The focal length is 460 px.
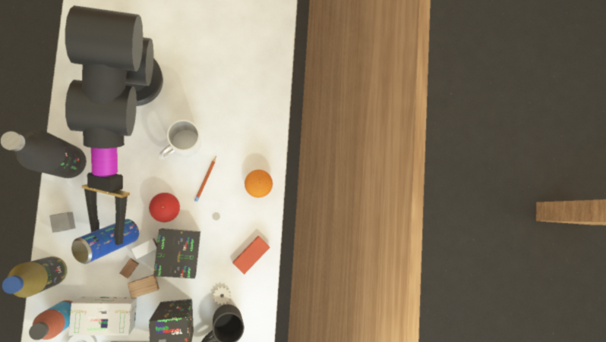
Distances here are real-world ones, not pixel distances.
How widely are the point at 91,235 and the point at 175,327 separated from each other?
0.241 metres

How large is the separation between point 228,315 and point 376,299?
1.179 ft

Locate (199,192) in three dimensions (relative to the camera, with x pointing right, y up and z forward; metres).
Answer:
(-0.241, -0.051, 1.073)

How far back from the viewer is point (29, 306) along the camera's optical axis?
3.252ft

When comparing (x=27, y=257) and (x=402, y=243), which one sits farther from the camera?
(x=27, y=257)

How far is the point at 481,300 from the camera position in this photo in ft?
6.566

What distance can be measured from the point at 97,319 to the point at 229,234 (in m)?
0.326

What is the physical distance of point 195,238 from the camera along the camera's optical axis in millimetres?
1002

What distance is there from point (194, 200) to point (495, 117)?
5.075 feet

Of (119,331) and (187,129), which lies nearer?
(119,331)

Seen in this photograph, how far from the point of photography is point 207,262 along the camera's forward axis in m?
1.070

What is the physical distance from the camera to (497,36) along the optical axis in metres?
2.137

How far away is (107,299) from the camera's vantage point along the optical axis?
3.242ft

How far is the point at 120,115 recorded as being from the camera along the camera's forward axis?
32.87 inches

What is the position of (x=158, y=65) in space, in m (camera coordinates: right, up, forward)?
(-0.332, 0.242, 1.058)

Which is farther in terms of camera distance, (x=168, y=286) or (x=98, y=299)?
(x=168, y=286)

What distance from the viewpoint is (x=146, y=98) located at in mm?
1045
